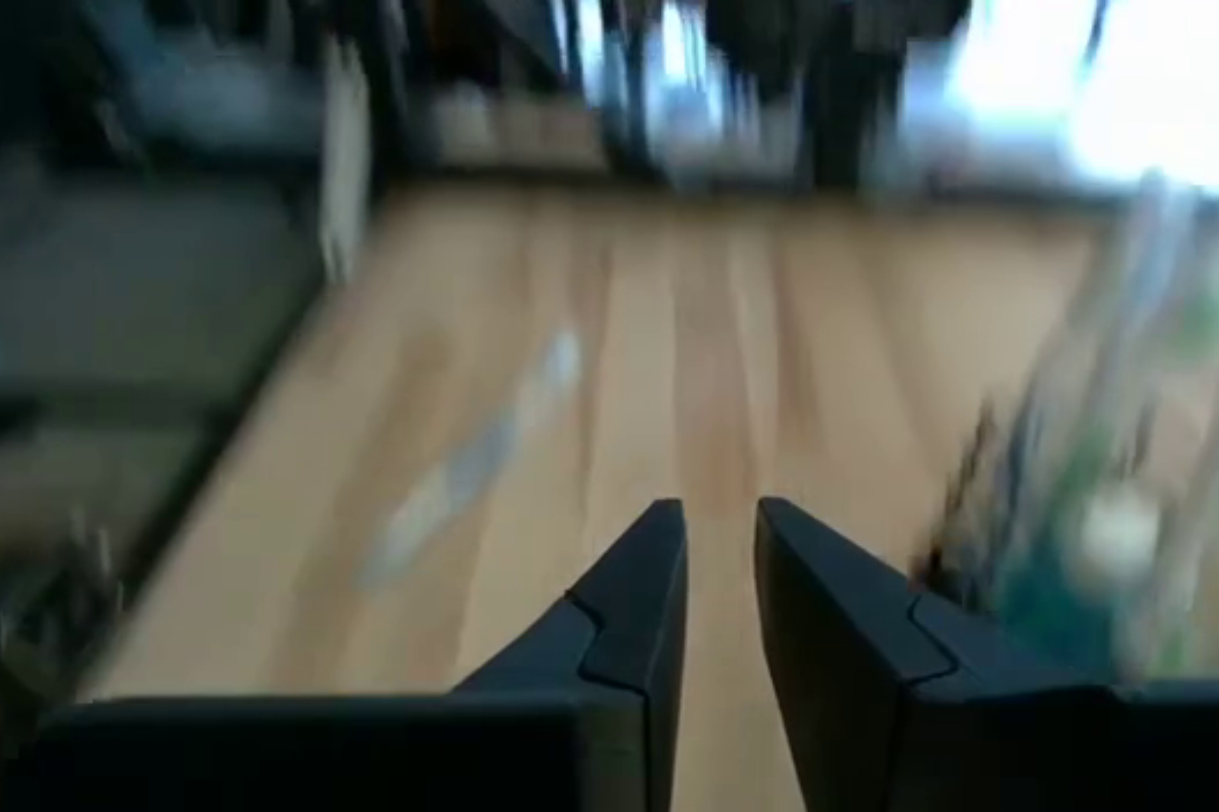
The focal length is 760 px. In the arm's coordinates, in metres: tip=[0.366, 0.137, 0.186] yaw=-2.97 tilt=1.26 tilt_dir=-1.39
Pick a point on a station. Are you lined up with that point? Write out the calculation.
Station: at (1083, 544)
Spot straight below the gripper: below the picture
Gap right in the picture ≈ 0.120 m
Gap up in the picture ≈ 0.086 m
Picture right, in the arm's axes = (cos(yaw), sin(yaw)) = (cos(-2.97), sin(-2.97)) = (-0.985, -0.171)
Picture up, in the arm's axes = (-sin(yaw), cos(yaw)) = (0.171, -0.985)
Move = gap right * picture right + gap up * picture up = 0.120 * (-0.985, -0.171) + 0.086 * (0.171, -0.985) = (-0.103, -0.105) m
Goal = tip + move = (0.366, 0.137) + (-0.103, -0.105) = (0.263, 0.032) m
Length of the move = sqrt((-0.103)^2 + (-0.105)^2) = 0.147 m
Lined up (within 0.02 m)? 0.147 >= 0.02, so no
